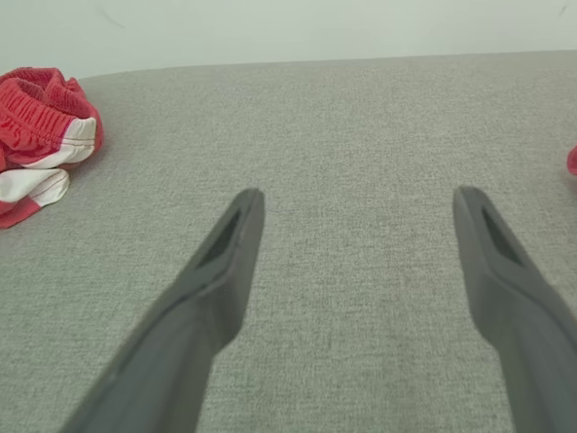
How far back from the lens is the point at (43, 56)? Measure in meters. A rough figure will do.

0.65m.

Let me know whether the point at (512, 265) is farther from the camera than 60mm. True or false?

True.

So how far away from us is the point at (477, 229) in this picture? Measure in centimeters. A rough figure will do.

9cm.

